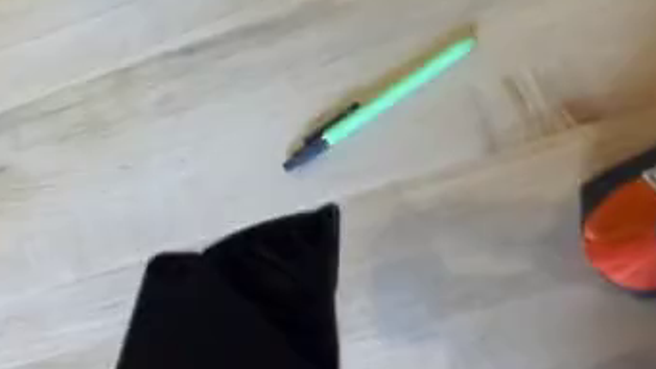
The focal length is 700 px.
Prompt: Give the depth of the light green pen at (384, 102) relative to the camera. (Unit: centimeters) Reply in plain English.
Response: From the lens, the light green pen at (384, 102) is about 45.4cm away.

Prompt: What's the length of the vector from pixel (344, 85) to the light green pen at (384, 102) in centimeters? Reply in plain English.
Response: The vector from pixel (344, 85) to the light green pen at (384, 102) has a length of 3.3cm.

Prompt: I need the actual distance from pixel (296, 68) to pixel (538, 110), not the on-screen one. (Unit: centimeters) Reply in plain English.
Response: The actual distance between pixel (296, 68) and pixel (538, 110) is close to 16.4cm.

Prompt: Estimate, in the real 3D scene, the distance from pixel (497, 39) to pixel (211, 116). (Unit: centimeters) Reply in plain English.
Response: Straight-line distance, pixel (497, 39) to pixel (211, 116): 20.1cm.

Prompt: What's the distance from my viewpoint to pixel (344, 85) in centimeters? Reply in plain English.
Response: Pixel (344, 85) appears at a camera distance of 47.0cm.

